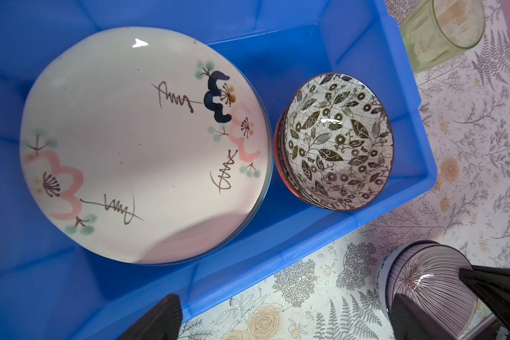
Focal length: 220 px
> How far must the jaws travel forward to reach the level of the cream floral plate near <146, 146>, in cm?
14.1 centimetres
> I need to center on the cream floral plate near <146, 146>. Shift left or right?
left
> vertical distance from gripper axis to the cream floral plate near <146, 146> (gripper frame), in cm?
2.2 centimetres up
